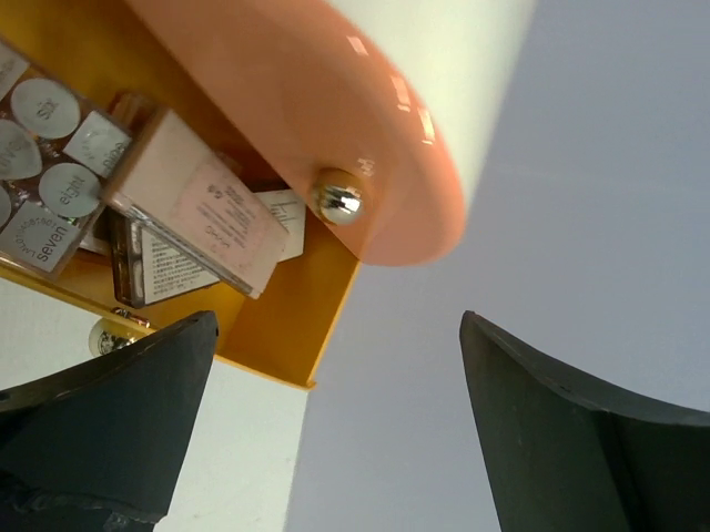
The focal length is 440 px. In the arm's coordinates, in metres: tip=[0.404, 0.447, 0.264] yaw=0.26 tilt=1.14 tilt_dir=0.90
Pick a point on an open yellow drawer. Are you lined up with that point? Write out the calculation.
Open yellow drawer: at (313, 321)
Spot straight below the gripper: (162, 276)
Offset right in the image ≈ 0.087 m
Offset up in the image ≈ -0.052 m
Image right, in the arm's axes = (cos(yaw), sin(yaw)) = (cos(0.26), sin(0.26)) = (0.966, 0.257)
Image up, in the arm's axes = (-sin(yaw), cos(yaw)) = (-0.257, 0.966)
Move = offset right · image right + offset up · image up = 0.087 · (0.966, 0.257) + (-0.052) · (-0.257, 0.966) = (0.097, -0.028) m
New position = tip + move = (0.404, 0.447) + (0.097, -0.028) = (0.501, 0.419) m
Length of the move = √(0.097² + (-0.028)²) = 0.101 m
Lined up (within 0.02 m)? 0.101 ≥ 0.02, so no
